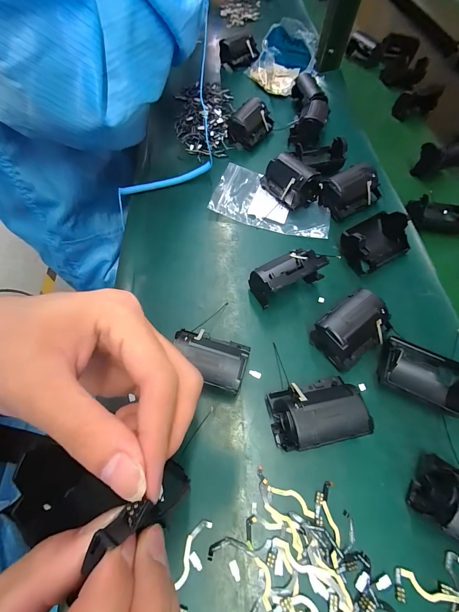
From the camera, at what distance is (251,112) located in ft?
1.34

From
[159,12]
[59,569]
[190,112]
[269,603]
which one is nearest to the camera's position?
[59,569]

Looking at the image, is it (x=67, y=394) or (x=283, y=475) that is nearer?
(x=67, y=394)

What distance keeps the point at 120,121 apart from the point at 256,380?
29.7 centimetres

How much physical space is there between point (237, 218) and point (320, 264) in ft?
0.44

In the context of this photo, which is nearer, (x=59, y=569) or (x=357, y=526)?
(x=59, y=569)

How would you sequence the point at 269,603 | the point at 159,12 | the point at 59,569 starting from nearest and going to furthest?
1. the point at 59,569
2. the point at 269,603
3. the point at 159,12

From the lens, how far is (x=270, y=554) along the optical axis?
0.650ft

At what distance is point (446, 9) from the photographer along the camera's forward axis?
1.01 metres

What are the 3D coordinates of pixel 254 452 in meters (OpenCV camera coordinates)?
(0.021, 0.122, 0.231)

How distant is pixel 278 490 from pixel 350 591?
0.240 feet

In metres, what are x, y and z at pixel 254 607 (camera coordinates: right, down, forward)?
(0.017, 0.203, 0.186)

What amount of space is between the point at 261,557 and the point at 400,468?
131mm

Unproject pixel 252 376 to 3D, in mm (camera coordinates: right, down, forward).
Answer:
(22, 67, 261)

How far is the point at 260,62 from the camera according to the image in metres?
0.53

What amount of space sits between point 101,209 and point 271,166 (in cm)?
27.3

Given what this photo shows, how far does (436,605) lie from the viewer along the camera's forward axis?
0.19m

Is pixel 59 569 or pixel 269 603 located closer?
pixel 59 569

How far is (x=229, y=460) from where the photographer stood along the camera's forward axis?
0.23m

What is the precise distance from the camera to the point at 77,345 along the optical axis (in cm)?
12.4

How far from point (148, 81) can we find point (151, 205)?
131 mm

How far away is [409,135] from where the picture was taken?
0.61m

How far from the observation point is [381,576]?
0.19m
